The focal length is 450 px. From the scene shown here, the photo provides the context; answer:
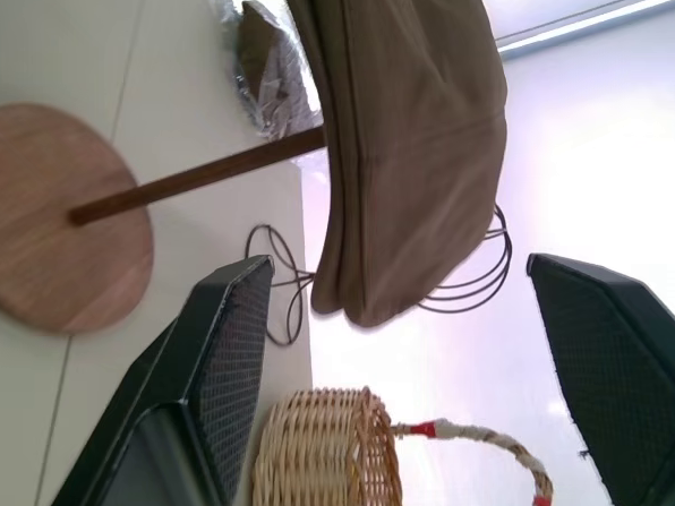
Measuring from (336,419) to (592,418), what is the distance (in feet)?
1.297

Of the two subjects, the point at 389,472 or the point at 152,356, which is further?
the point at 389,472

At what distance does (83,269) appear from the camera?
28.8 centimetres

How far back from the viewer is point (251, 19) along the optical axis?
53.8 cm

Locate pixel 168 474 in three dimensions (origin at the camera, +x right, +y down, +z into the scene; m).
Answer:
(-0.023, 0.030, 0.060)

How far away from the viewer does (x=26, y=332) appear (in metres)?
0.247

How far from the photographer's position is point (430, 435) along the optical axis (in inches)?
20.08

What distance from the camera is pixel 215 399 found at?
66mm

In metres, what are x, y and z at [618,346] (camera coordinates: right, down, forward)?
(0.044, 0.015, 0.070)

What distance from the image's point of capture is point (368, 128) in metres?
0.144

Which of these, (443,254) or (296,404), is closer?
(443,254)

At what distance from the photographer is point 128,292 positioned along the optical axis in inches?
12.86

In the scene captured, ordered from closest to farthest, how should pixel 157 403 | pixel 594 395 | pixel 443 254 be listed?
pixel 157 403 → pixel 594 395 → pixel 443 254

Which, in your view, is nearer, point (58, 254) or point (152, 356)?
point (152, 356)

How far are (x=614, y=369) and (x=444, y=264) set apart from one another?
159 millimetres

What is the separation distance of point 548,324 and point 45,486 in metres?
0.273

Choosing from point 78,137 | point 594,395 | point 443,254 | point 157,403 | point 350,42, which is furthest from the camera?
point 78,137

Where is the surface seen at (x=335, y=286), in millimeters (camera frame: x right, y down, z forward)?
(-1, 13, 171)

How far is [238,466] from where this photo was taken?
76 millimetres

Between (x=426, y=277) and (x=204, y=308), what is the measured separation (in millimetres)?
160

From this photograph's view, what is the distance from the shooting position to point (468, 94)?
0.623ft

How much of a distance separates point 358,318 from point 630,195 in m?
0.740

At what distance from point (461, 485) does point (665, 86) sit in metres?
0.758
